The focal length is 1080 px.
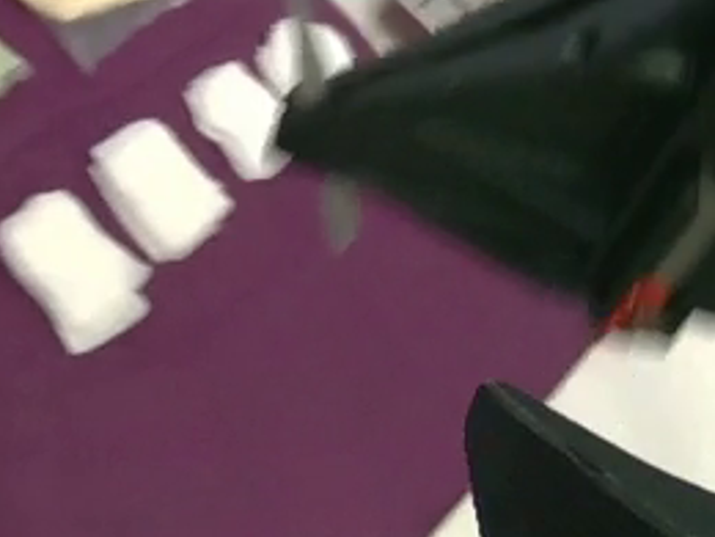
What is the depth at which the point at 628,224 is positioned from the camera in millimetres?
246

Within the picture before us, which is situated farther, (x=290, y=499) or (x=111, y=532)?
(x=290, y=499)

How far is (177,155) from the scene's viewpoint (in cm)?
60.8

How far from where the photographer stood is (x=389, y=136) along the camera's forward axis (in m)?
0.260

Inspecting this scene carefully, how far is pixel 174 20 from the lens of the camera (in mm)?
654

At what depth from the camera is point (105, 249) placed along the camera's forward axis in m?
0.561

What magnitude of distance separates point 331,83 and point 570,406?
0.458 metres

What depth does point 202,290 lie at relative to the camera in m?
0.590

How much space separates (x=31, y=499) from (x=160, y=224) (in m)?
0.167

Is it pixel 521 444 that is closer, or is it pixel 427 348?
pixel 521 444

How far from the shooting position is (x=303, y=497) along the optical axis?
57.0 centimetres

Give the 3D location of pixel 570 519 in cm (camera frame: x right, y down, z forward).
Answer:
(2.2, 2.6, 11.7)

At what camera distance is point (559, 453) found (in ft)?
0.396

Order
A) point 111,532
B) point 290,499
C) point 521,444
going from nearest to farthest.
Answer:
1. point 521,444
2. point 111,532
3. point 290,499

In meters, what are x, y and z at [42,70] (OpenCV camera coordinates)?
(-0.180, -0.114, 0.595)

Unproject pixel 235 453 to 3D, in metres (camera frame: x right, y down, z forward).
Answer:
(-0.065, 0.096, 0.561)

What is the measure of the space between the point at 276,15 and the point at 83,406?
29.8cm

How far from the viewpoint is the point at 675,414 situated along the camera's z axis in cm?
72.3

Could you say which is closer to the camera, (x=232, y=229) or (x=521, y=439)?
(x=521, y=439)

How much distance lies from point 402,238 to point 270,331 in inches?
4.56

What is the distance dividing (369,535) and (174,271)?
0.175 m

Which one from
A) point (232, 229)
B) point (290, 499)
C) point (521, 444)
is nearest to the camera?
point (521, 444)

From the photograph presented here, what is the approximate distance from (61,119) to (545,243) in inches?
15.52
